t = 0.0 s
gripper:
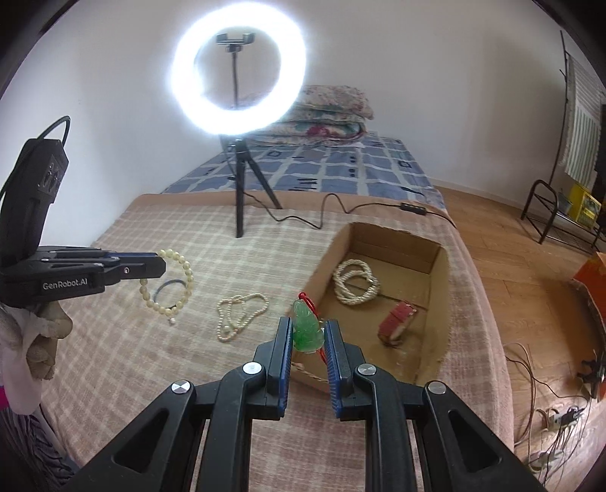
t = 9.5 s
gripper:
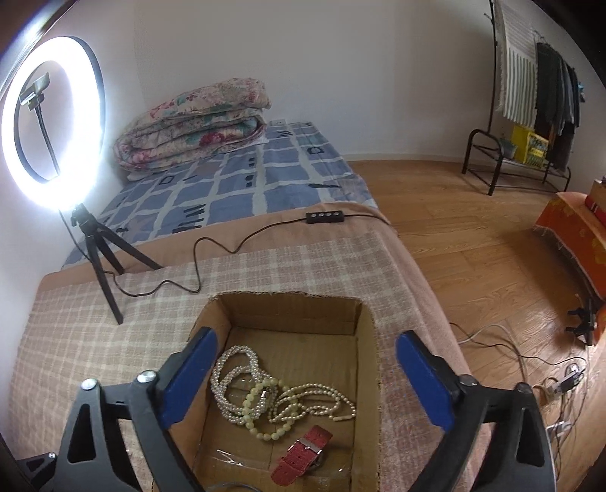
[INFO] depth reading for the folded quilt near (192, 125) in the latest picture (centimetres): 76.5
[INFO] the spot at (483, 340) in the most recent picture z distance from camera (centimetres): 52.5
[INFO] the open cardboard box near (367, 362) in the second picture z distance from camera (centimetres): 19.9
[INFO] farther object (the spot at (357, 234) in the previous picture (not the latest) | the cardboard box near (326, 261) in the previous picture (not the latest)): spot at (357, 234) in the previous picture (not the latest)
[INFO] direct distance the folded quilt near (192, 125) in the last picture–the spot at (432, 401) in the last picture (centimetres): 107.2
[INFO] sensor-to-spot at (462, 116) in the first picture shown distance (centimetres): 108.0
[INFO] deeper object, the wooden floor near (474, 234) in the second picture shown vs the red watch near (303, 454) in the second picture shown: wooden floor
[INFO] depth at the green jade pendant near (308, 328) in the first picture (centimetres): 11.8
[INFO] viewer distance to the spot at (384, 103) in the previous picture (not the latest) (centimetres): 120.5
